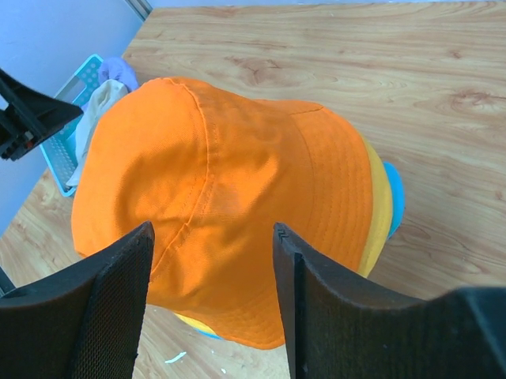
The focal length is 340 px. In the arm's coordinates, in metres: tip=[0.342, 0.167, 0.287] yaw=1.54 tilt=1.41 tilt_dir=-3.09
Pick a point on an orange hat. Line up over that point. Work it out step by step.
Orange hat: at (215, 163)
Spot straight below the gripper: (336, 320)
Gap right in the picture ≈ -0.013 m
Gap up in the picture ≈ 0.055 m
Picture right, in the arm's axes = (cos(yaw), sin(yaw)) = (cos(1.54), sin(1.54)) = (0.031, 1.000)
Picture up, in the arm's axes = (-sin(yaw), cos(yaw)) = (-1.000, 0.031)
Move = gap right × picture right + gap up × picture up = -0.013 × (0.031, 1.000) + 0.055 × (-1.000, 0.031) = (-0.055, -0.011) m
New position = tip + move = (0.342, 0.167) + (-0.055, -0.011) = (0.287, 0.156) m
Distance to move = √((-0.055)² + (-0.011)²) = 0.056 m
Lined up already (within 0.02 m)? 0.056 ≥ 0.02, so no
